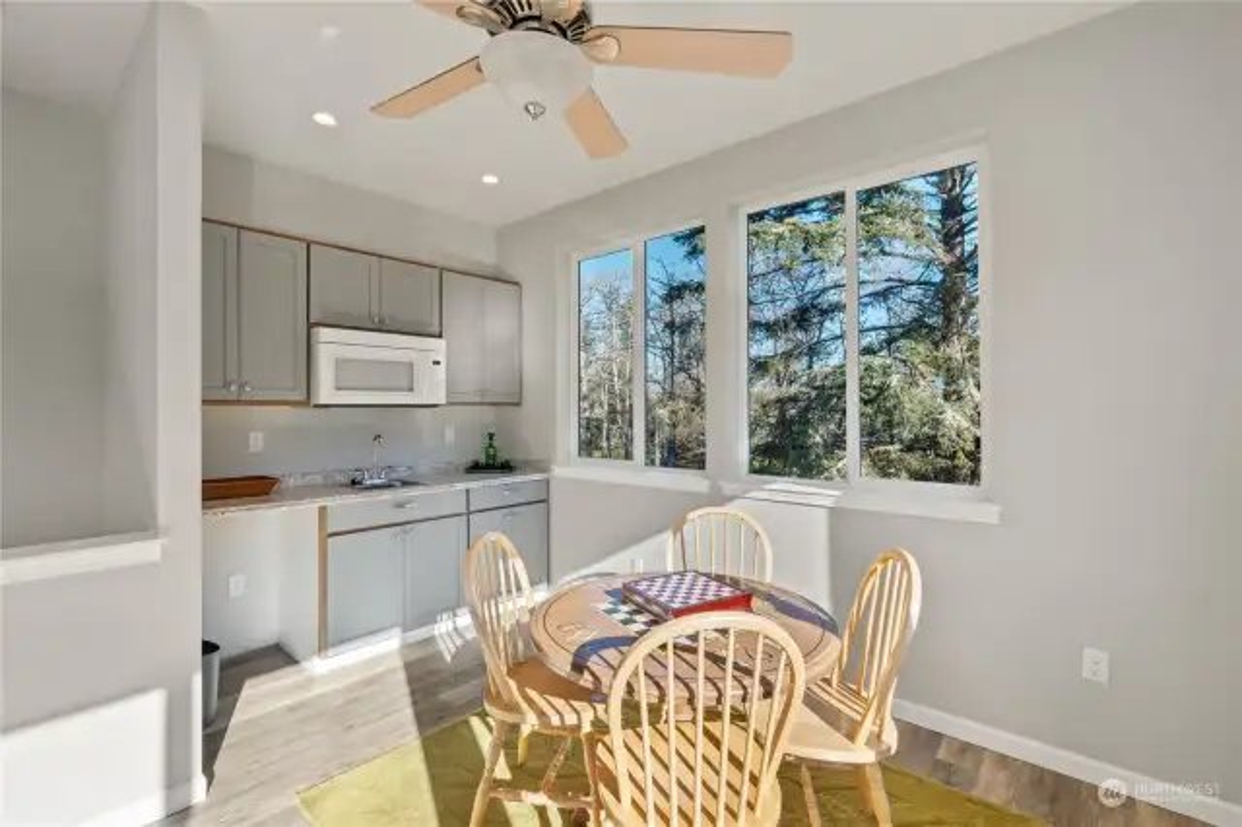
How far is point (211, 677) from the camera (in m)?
2.51
